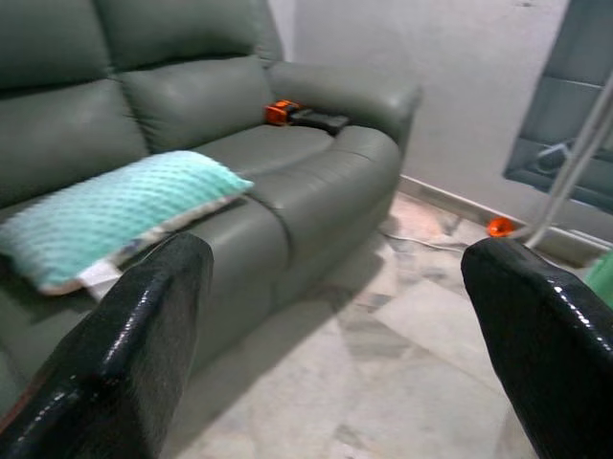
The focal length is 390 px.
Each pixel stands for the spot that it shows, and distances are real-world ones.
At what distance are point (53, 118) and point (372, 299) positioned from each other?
1.023 metres

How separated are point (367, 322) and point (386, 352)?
0.113m

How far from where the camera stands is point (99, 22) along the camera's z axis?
1.011m

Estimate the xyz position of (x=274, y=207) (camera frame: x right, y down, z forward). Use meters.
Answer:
(-0.074, -0.040, 0.893)

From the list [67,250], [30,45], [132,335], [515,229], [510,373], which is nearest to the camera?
[132,335]

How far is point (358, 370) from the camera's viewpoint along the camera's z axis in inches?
40.62

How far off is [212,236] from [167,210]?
0.336ft

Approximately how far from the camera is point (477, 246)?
9.8cm

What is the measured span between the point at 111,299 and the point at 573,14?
1.416 metres

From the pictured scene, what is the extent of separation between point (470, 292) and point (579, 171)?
1.393 m

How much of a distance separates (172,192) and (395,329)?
75.9 cm

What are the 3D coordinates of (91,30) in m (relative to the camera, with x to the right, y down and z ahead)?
(-0.553, -0.500, 0.996)

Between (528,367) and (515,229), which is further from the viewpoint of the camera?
(515,229)

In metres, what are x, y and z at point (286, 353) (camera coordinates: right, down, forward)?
(-0.054, 0.352, 1.059)

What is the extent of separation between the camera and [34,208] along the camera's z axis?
700 millimetres

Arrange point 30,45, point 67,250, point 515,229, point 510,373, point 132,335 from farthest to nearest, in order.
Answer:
point 515,229, point 30,45, point 67,250, point 510,373, point 132,335

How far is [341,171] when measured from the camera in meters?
1.041

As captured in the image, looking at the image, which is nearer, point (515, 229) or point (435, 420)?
point (435, 420)

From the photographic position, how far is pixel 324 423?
0.910 meters

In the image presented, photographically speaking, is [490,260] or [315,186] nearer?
[490,260]

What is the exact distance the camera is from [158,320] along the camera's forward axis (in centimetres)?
6.6

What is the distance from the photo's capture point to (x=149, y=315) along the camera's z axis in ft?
0.213

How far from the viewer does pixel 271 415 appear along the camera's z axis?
916 millimetres
